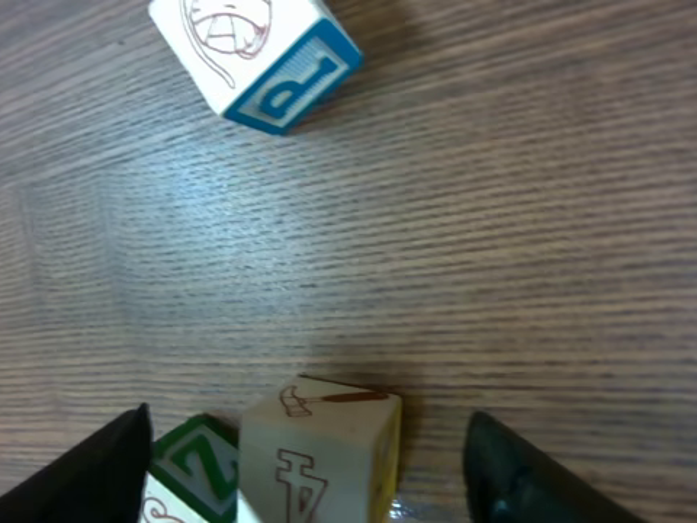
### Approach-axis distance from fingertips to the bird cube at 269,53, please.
2.9 cm.

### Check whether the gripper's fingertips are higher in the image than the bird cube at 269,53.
No.

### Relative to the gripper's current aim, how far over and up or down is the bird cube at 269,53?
Left by 0.8 cm, up by 7.0 cm.

